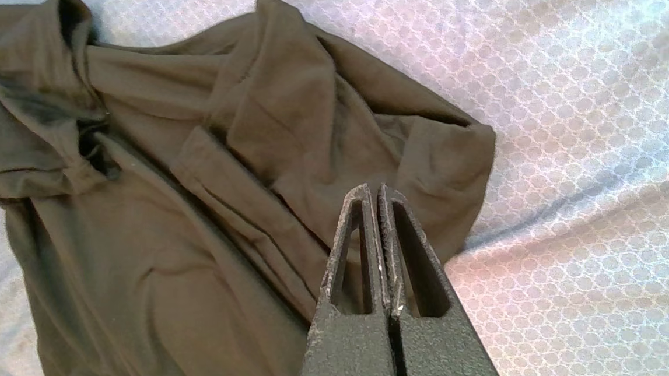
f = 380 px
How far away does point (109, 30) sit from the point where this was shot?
It's about 11.8 in away.
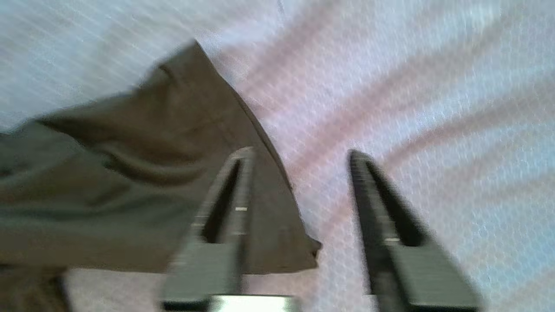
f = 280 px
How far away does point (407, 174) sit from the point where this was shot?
It's about 8.4 in away.
